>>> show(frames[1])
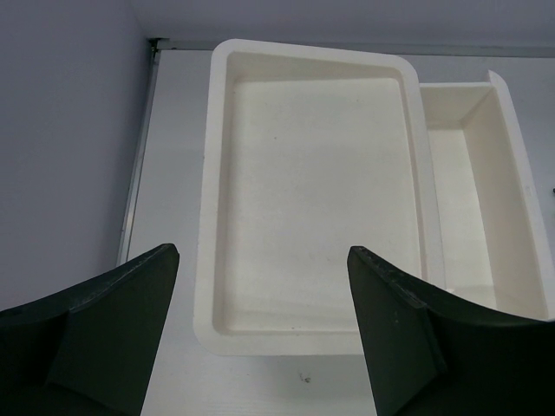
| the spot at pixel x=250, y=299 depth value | 275 mm |
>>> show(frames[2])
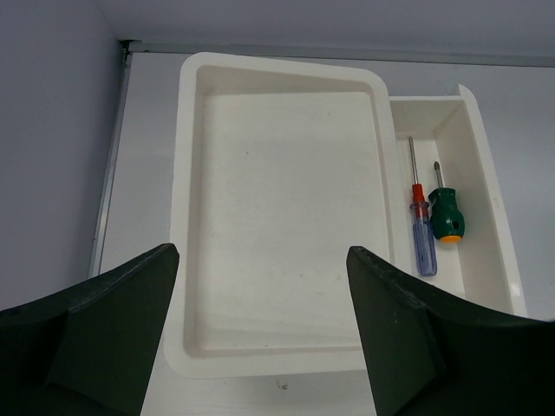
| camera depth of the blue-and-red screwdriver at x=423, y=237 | 362 mm |
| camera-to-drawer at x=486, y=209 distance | 328 mm |
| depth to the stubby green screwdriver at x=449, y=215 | 354 mm |
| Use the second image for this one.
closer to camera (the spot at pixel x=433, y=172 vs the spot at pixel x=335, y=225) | the spot at pixel x=335, y=225 |
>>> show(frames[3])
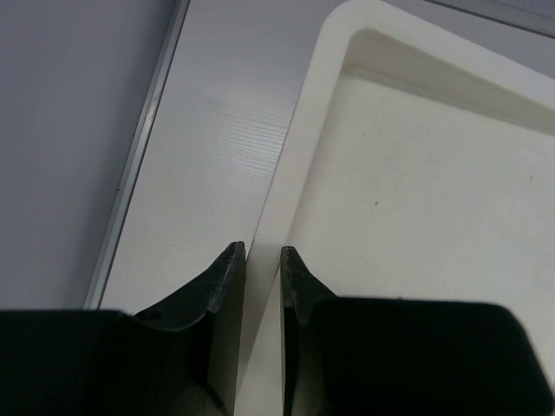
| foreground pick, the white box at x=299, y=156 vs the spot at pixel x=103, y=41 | the white box at x=299, y=156 |
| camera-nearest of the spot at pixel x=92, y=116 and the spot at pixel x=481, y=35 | the spot at pixel x=92, y=116 |
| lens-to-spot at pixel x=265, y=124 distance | 423 mm |
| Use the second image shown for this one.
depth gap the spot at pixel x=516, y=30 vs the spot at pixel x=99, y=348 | 510 mm |
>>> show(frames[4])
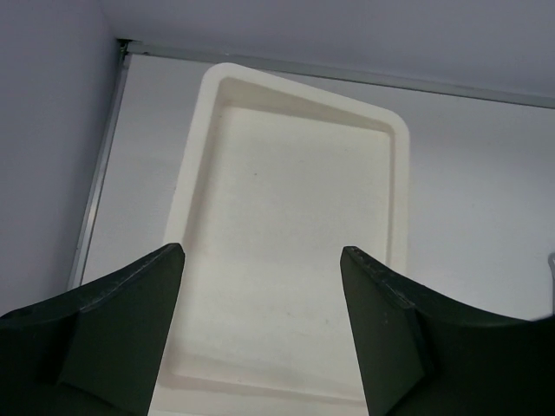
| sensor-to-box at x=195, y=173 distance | 261 mm |
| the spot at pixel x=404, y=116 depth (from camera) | 616 mm |
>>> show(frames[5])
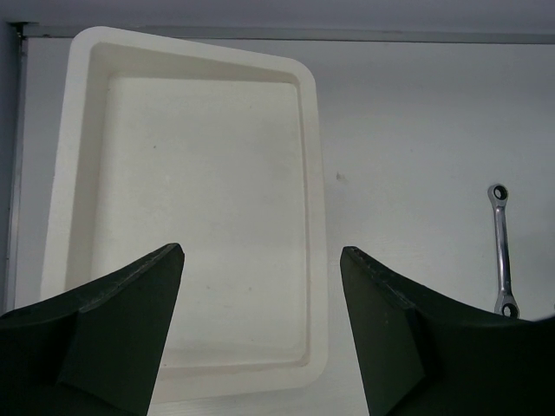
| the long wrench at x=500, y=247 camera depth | 562 mm |
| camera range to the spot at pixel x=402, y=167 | 574 mm |
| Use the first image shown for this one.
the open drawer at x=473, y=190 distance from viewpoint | 378 mm |
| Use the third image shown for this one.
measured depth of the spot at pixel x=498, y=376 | 30 mm |
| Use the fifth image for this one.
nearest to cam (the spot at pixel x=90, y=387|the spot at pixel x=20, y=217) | the spot at pixel x=90, y=387 |
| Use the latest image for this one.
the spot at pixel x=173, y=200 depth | 270 mm |
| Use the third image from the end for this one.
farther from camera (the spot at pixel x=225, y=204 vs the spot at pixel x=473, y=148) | the spot at pixel x=225, y=204 |
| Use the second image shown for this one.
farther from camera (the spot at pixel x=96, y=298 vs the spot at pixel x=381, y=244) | the spot at pixel x=381, y=244 |
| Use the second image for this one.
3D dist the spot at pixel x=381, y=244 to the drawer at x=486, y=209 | 123 mm |
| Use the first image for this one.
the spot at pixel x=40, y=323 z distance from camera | 65 mm |
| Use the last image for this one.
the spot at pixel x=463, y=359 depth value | 54 mm |
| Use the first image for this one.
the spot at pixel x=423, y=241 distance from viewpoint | 281 mm |
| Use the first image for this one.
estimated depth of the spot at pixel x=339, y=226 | 294 mm |
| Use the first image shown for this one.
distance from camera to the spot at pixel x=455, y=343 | 61 mm |
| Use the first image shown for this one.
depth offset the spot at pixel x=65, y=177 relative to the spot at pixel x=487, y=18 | -136 mm |
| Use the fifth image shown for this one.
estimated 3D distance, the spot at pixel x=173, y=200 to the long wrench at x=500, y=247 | 550 mm |
